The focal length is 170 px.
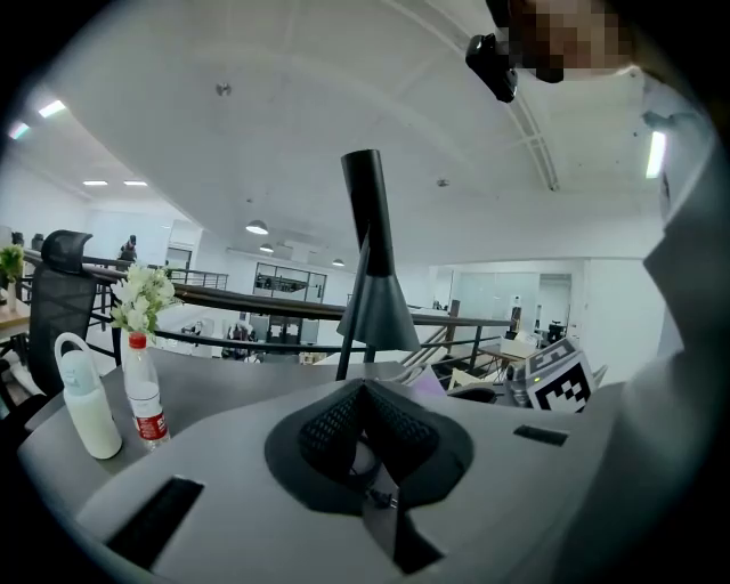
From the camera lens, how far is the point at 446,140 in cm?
195.0

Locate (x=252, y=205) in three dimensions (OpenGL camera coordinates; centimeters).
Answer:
(-303.2, 231.6, -388.7)

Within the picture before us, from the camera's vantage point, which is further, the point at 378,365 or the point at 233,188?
the point at 233,188

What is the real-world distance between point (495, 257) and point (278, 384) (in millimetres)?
3684

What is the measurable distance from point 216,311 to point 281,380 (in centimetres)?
633.1

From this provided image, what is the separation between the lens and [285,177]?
3099 mm

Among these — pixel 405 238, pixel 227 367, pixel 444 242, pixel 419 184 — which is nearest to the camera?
pixel 227 367

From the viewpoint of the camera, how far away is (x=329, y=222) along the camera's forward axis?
5.161m

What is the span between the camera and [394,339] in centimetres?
20.4

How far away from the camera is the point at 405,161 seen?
100.96 inches

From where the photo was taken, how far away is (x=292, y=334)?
7.061 meters

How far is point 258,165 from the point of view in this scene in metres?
2.639

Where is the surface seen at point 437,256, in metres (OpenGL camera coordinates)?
(1.738, 0.840, -3.871)

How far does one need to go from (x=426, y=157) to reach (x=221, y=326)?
7309 mm

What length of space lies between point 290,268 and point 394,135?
20.148 ft

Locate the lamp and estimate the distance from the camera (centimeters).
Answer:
[374,285], 21.9 centimeters

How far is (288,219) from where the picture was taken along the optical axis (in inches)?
189.05

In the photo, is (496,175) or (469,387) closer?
(469,387)
